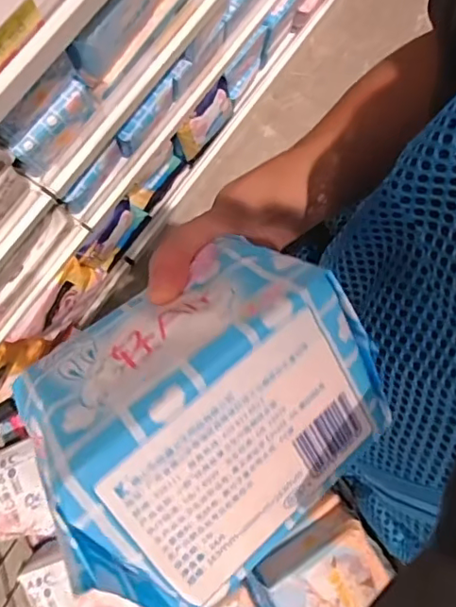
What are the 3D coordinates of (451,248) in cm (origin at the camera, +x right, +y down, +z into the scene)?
(10.3, -2.8, 25.9)

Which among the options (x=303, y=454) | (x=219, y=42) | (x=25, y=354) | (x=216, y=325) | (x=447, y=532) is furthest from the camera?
(x=25, y=354)

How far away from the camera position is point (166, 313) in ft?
0.810

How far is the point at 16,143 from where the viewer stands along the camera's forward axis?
552 millimetres

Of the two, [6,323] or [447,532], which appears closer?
[447,532]

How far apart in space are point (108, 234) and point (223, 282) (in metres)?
0.788

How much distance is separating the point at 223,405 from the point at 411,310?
128 millimetres

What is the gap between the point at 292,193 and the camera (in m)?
0.344

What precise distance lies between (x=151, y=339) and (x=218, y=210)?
11.6 cm

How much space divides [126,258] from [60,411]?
3.271 feet

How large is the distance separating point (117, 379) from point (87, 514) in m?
0.048

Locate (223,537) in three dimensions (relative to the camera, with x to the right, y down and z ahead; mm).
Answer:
(-3, 88, 238)

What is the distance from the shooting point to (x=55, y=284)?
3.127ft

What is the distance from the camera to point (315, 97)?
4.650 feet

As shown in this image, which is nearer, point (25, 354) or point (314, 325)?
point (314, 325)

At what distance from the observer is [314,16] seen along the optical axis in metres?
1.194

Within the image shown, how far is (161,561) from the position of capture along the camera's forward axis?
22.7 cm

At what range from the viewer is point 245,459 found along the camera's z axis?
0.233 metres

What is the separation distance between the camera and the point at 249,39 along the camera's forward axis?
0.996 m

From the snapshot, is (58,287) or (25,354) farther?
(25,354)

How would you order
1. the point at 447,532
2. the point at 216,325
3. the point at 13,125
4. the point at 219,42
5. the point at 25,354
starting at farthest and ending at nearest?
the point at 25,354 → the point at 219,42 → the point at 13,125 → the point at 216,325 → the point at 447,532

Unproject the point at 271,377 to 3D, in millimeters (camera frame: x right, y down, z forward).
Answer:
(16, 26, 229)

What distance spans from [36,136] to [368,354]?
0.458 metres
